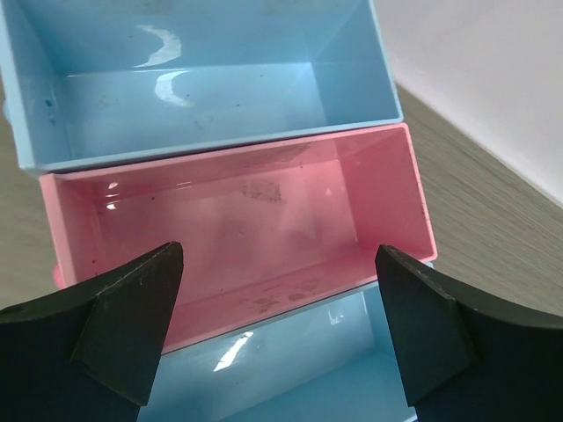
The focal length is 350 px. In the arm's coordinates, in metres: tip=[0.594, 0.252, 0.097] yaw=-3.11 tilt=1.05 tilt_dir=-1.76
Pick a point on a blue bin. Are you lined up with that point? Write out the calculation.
Blue bin: pixel (124, 81)
Where the gripper would land, going straight down: (239, 252)
Gap right in the picture ≈ -0.070 m
Gap up in the picture ≈ 0.097 m
Picture right, in the arm's axes = (cos(yaw), sin(yaw)) = (cos(-3.11), sin(-3.11)) = (-1.000, -0.032)
Picture up, in the arm's axes = (-sin(yaw), cos(yaw)) = (0.032, -1.000)
Move = gap right × picture right + gap up × picture up = -0.070 × (-1.000, -0.032) + 0.097 × (0.032, -1.000) = (0.073, -0.095) m
New position = tip + move = (0.594, 0.252) + (0.073, -0.095) = (0.667, 0.157) m
Distance to move = √(0.073² + (-0.095)²) = 0.120 m
Lined up (within 0.02 m)? 0.120 ≥ 0.02, so no
